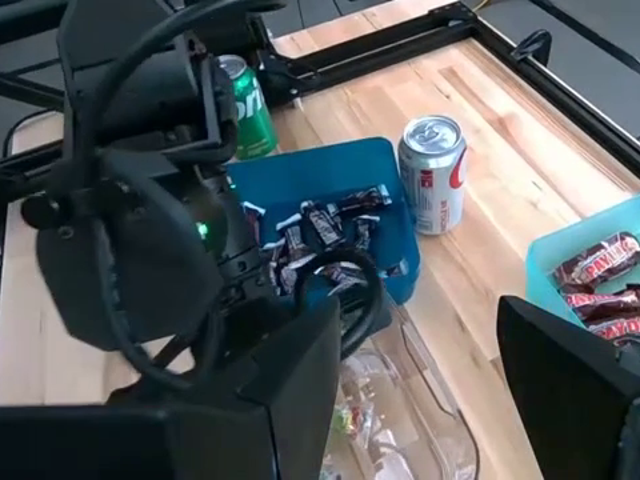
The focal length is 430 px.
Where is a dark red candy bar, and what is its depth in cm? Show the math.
Pixel: (611, 258)
Edges: (590, 246), (606, 279)
Size in the image = √((606 − 590)² + (279 − 246)²) = 37 px
Real size ≈ 3.4 cm
Depth = focal length × real size ÷ size in the image = 430 × 3.4 ÷ 37 = 39.5 cm
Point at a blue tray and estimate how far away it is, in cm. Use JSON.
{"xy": [318, 174], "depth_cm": 50.3}
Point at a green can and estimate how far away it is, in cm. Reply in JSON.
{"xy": [256, 128], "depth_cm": 53.6}
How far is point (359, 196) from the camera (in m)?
0.512
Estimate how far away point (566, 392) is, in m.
0.073
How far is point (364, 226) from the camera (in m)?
0.480
